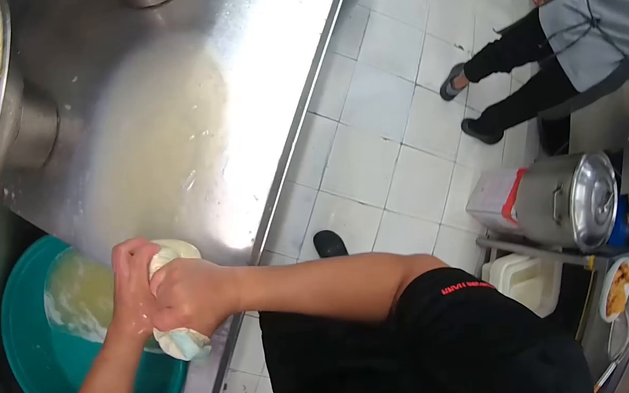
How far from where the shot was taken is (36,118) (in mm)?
336

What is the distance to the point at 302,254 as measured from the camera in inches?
52.41

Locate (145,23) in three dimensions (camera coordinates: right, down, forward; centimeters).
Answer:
(-29.1, -28.4, 43.5)

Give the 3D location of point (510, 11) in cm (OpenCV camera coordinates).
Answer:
(130.6, -115.5, 156.3)

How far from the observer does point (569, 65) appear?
64.8 centimetres

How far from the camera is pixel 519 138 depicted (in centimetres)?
156.7

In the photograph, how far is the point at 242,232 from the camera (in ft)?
1.52

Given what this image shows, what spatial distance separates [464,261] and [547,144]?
84.9cm

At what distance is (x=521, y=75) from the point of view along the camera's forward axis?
1.56m

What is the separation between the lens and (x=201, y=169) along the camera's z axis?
1.460 ft

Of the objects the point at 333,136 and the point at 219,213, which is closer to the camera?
the point at 219,213

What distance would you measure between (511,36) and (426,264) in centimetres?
107.3

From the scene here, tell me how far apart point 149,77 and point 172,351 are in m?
0.39

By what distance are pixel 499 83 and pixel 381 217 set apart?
3.269ft

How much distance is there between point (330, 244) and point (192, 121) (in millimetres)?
984

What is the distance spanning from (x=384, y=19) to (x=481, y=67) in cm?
57.6

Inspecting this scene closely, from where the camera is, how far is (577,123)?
1.06 m

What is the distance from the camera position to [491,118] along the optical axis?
1338 mm

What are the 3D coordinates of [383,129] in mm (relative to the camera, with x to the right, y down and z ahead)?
(310, -296, 1395)
